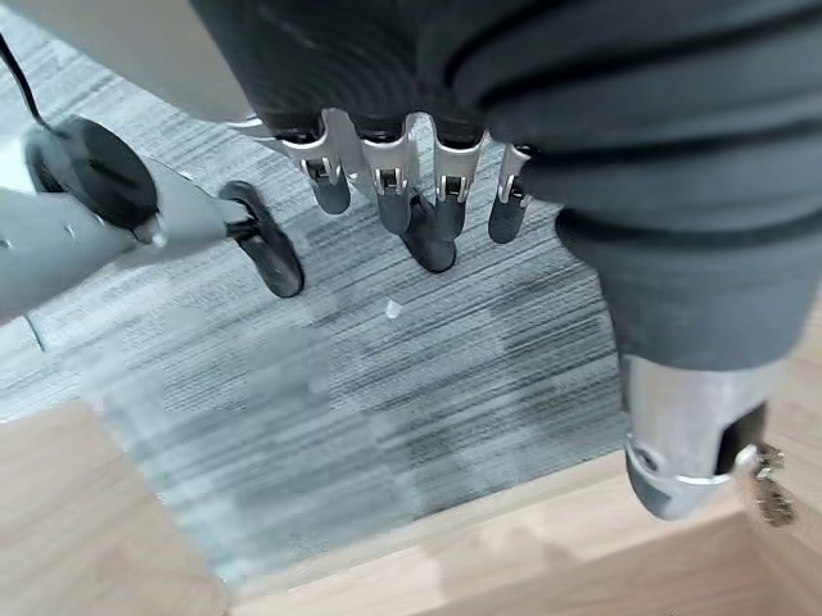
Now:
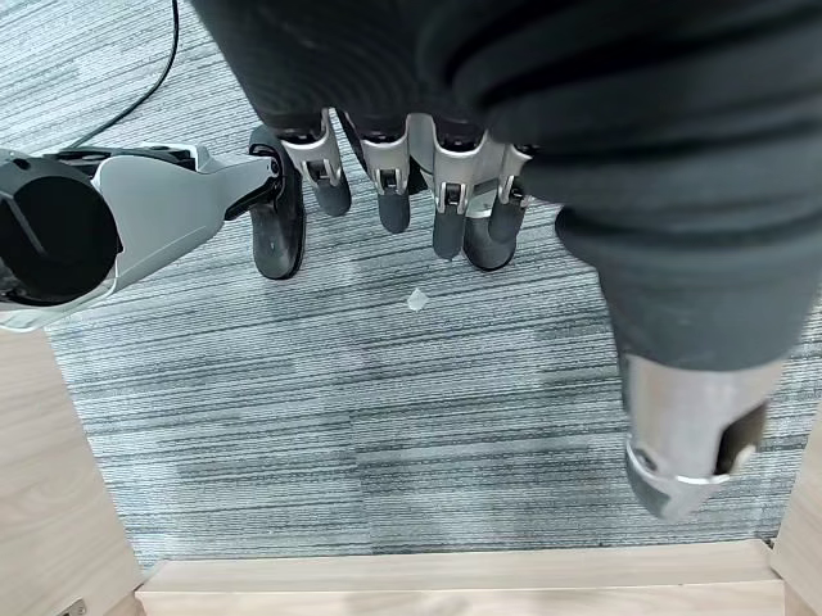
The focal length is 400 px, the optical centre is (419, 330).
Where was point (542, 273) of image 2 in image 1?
[482, 265]
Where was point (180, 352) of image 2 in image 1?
[212, 402]
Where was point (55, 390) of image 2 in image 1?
[117, 462]
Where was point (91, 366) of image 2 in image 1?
[141, 434]
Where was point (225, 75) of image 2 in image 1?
[195, 174]
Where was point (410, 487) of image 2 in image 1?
[427, 457]
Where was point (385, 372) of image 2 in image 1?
[384, 373]
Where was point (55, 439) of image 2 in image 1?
[131, 499]
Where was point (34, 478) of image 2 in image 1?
[124, 533]
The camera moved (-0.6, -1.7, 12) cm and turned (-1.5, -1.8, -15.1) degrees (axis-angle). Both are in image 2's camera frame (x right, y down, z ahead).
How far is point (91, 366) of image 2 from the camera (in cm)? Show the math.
In image 1: (141, 434)
Lens distortion: small
Corrected for the turn = (141, 434) rotated by (1.5, 1.8, 15.1) degrees = (145, 349)
Parallax in x = 145 - 91 = 54 px
Pixels from centre = 145 - 419 = -274 px
Depth = (focal length * move right - pixels from centre * move ahead) / parallax = (400 * (-0.6) - (-274) * 12) / 54 = (-240 - (-3288)) / 54 = 3048 / 54 = 56.4 cm
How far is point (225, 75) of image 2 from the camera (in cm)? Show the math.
In image 1: (195, 174)
Lens distortion: small
Corrected for the turn = (195, 174) rotated by (1.5, 1.8, 15.1) degrees = (258, 113)
Parallax in y = 113 - 75 = 38 px
Pixels from centre = 113 - 330 = -217 px
Depth = (focal length * move down - pixels from centre * move ahead) / parallax = (400 * (-1.7) - (-217) * 12) / 38 = (-680 - (-2604)) / 38 = 1924 / 38 = 50.6 cm
